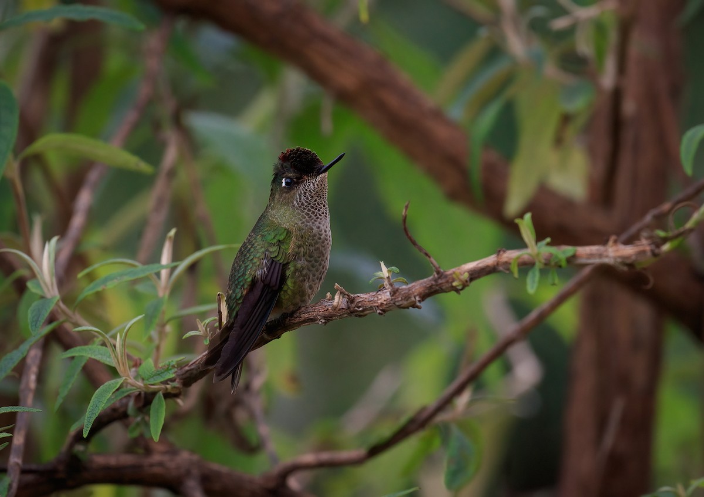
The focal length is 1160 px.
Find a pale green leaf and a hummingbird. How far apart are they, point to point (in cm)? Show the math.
Pale green leaf: pixel (532, 140), depth ~ 57.3 cm
Hummingbird: pixel (275, 258), depth ~ 41.4 cm
Difference in the image plane ~ 13.1 cm
Depth difference = 57.3 - 41.4 = 15.9 cm
Straight-line distance = sqrt(difference in the image plane**2 + depth difference**2) = sqrt(13.1**2 + 15.9**2) = 20.6 cm
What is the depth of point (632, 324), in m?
0.66
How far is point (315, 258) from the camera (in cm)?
42.5
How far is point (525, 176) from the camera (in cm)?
55.6
